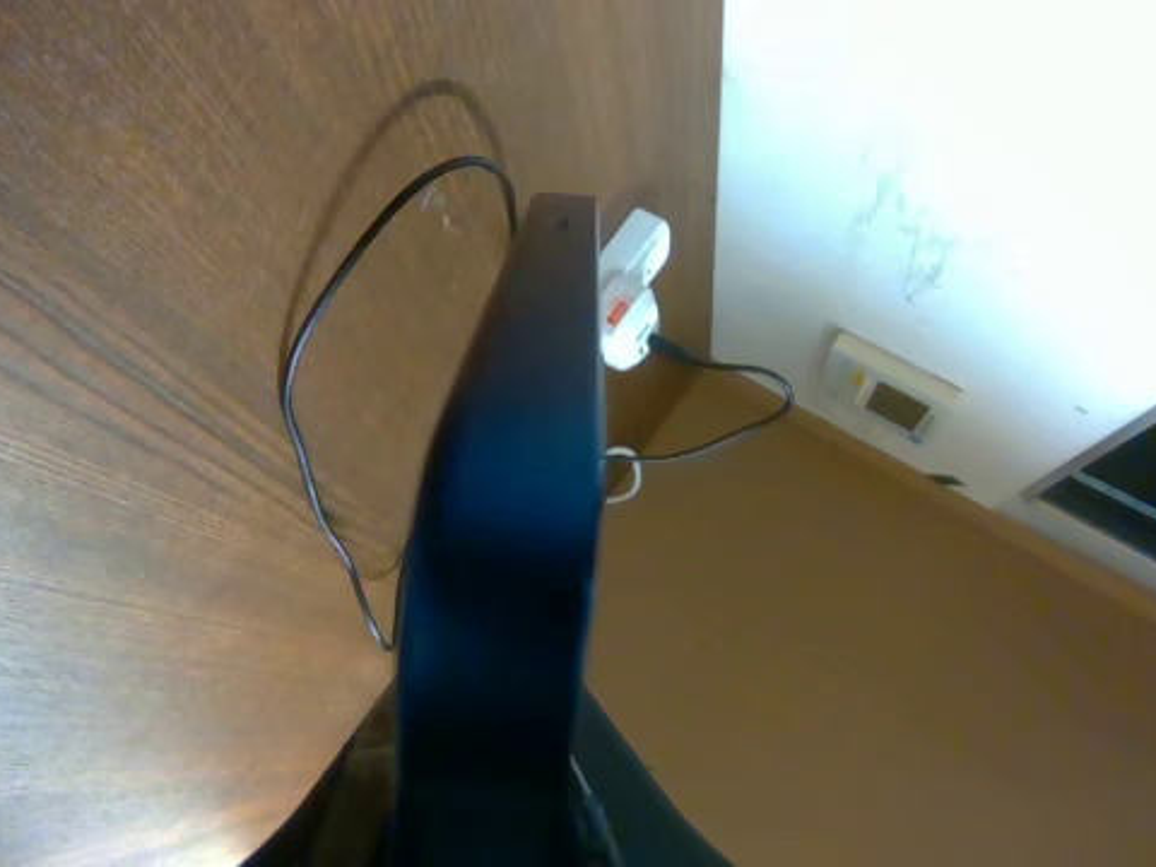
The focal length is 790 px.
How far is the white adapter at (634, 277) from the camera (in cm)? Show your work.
Physical size ≈ 11.0 cm
Edge pixels: (634, 210), (634, 364)
Size in the image = 364 - 210 = 154 px
Distance from the camera = focal length * physical size / size in the image = 790 * 11.0 / 154 = 56.4 cm
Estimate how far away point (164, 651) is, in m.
0.400
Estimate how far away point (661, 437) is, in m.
0.967
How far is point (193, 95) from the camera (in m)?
0.247
